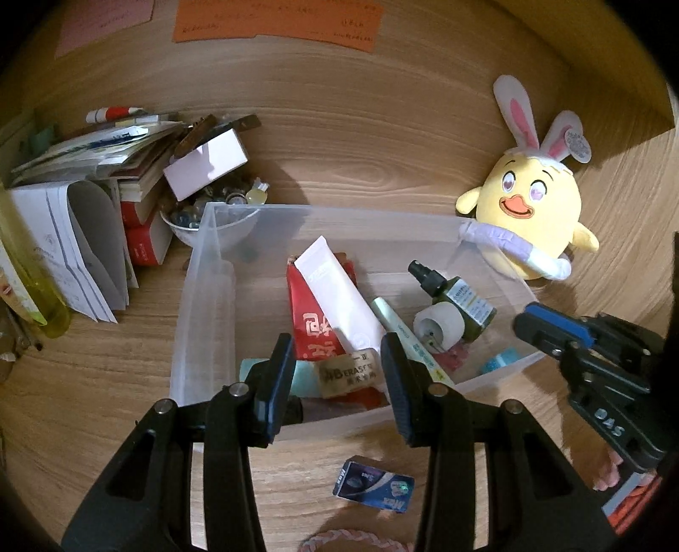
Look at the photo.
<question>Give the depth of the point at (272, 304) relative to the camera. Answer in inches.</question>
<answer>8.5</answer>
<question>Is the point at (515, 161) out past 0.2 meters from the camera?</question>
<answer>yes</answer>
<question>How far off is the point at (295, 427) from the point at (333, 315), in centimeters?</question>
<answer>10.2</answer>
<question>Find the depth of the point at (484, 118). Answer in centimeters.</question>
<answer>26.7</answer>
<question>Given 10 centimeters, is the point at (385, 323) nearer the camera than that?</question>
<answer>no</answer>
